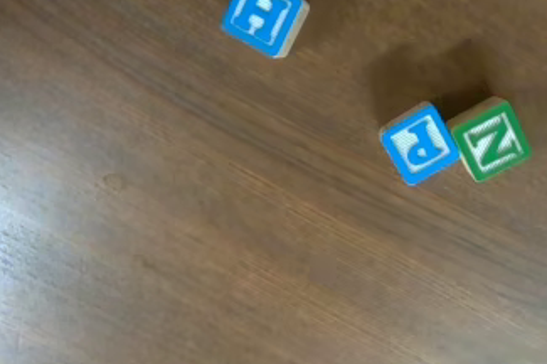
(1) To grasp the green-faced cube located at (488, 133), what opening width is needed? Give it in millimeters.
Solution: 30 millimeters
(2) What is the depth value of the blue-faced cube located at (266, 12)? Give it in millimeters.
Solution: 254 millimeters
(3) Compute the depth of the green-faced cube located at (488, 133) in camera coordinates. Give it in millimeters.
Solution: 264 millimeters
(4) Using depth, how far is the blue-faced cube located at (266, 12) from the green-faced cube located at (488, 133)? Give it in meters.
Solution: 0.120 meters
